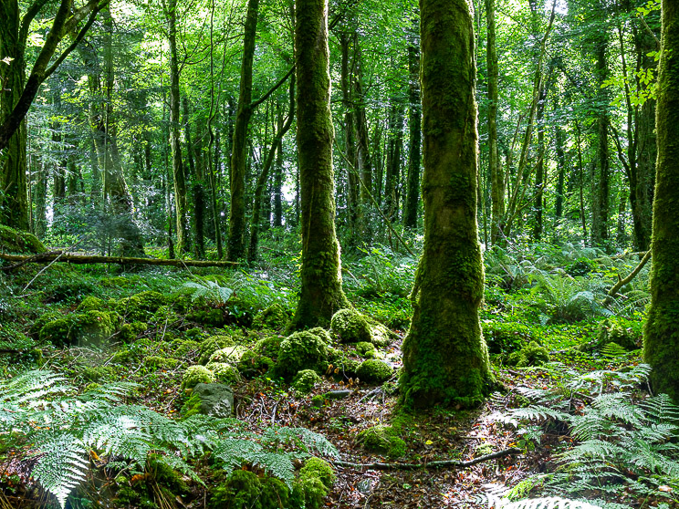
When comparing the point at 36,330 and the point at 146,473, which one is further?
the point at 36,330

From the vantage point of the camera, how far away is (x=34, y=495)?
2.46 metres

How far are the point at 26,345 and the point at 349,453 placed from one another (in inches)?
202

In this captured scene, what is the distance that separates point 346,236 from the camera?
45.5 ft

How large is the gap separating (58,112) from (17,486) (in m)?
25.7

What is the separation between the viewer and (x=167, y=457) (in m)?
3.01

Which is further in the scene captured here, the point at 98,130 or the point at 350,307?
the point at 98,130

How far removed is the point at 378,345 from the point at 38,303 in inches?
264

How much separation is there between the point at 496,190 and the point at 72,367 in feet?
35.8

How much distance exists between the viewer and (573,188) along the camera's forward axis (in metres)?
28.0

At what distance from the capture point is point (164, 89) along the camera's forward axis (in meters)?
17.3

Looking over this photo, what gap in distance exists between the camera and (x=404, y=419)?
445 cm

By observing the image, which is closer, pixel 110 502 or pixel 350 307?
pixel 110 502

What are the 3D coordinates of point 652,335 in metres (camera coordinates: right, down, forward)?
(2.58, 0.66, 3.92)

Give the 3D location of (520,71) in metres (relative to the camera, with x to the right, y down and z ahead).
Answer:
(8.40, -8.54, 21.63)

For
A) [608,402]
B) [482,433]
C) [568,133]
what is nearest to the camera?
[608,402]

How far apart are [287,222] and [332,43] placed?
17.5m

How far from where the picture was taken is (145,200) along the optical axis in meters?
19.6

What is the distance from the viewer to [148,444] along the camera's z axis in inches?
109

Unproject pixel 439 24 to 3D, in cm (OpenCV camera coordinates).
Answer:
(105, -244, 486)

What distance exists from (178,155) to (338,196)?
566 cm

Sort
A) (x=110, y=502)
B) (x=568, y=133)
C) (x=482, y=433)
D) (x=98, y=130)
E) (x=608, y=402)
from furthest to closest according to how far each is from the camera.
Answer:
(x=568, y=133) > (x=98, y=130) > (x=482, y=433) > (x=608, y=402) > (x=110, y=502)

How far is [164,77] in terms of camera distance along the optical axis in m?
19.3
